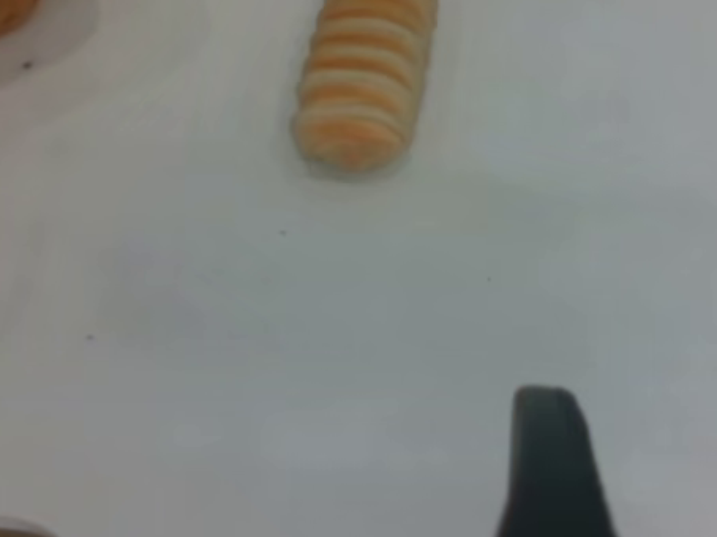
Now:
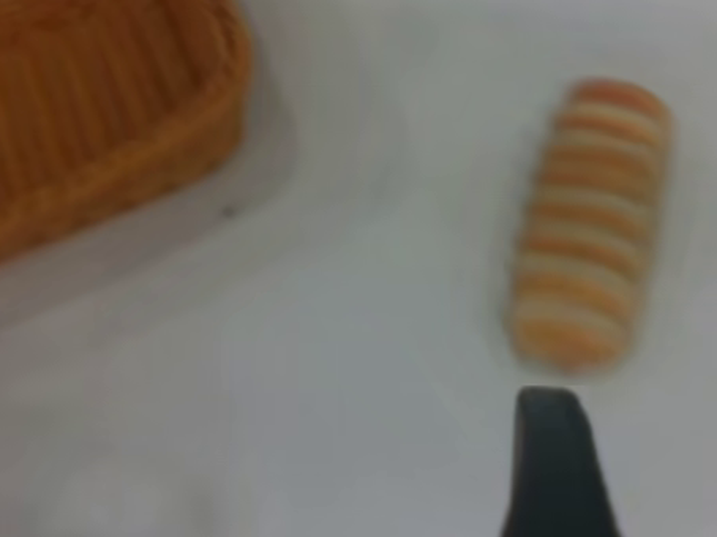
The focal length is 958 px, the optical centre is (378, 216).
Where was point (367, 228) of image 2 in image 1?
[168, 78]
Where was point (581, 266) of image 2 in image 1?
[365, 76]
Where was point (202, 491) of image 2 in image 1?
[5, 301]
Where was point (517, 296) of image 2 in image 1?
[309, 106]
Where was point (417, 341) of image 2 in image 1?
[219, 167]
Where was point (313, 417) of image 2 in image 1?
[118, 233]
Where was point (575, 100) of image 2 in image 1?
out of view
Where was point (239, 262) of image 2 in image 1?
[41, 108]
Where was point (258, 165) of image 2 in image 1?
[59, 27]
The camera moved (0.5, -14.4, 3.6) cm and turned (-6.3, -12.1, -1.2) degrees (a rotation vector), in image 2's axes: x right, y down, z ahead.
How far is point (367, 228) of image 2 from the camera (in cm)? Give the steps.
Match in image 1: (168, 78)
Lens distortion: small
With the camera's turn undone = (168, 78) rotated by (6.3, 12.1, 1.2) degrees = (375, -30)
Parallax in y = -30 − 228 = -258 px
Pixels from centre = -30 − 216 = -246 px
Depth = (focal length × move down − pixels from centre × move ahead) ÷ parallax = (958 × (-14.4) − (-246) × 3.6) ÷ (-258) = (-13795.2 − (-885.6)) ÷ (-258) = -12909.6 ÷ (-258) = 50.0 cm
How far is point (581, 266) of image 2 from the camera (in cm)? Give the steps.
Match in image 1: (365, 76)
Lens distortion: small
With the camera's turn undone = (365, 76) rotated by (6.3, 12.1, 1.2) degrees = (576, -36)
Parallax in y = -36 − 266 = -302 px
Pixels from centre = -36 − 216 = -252 px
Depth = (focal length × move down − pixels from centre × move ahead) ÷ parallax = (958 × (-14.4) − (-252) × 3.6) ÷ (-302) = (-13795.2 − (-907.2)) ÷ (-302) = -12888 ÷ (-302) = 42.7 cm
